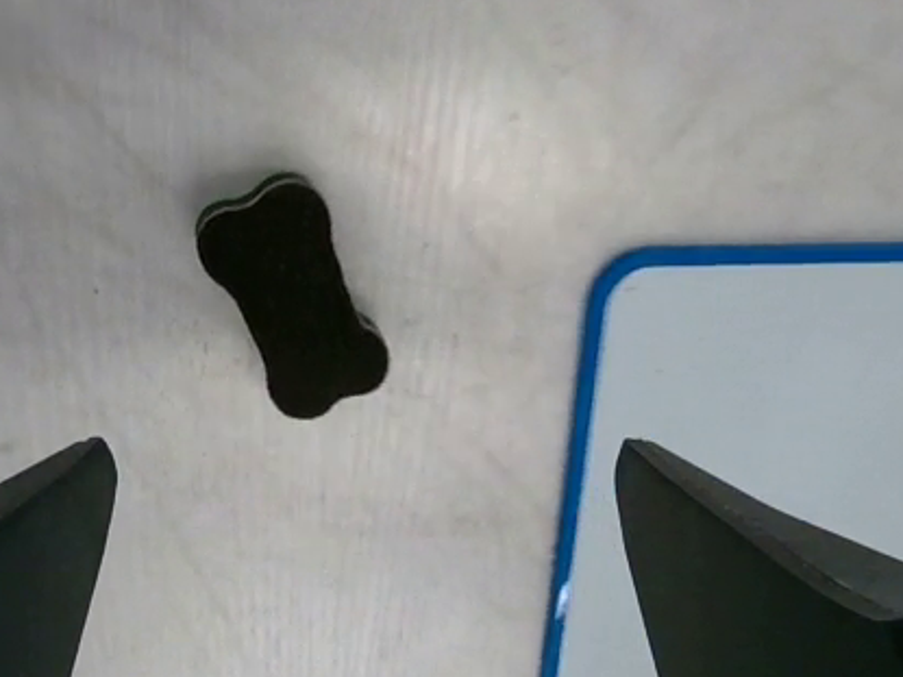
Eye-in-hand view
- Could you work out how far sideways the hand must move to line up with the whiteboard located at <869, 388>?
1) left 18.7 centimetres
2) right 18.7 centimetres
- 2)
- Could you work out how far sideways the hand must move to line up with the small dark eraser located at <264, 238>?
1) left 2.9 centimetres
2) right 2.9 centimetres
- 1)
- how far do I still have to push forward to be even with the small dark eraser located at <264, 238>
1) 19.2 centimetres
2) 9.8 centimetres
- 2)
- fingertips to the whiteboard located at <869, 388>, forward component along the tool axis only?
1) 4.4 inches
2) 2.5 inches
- 1)
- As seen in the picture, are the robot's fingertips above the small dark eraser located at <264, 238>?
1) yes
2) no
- 2)
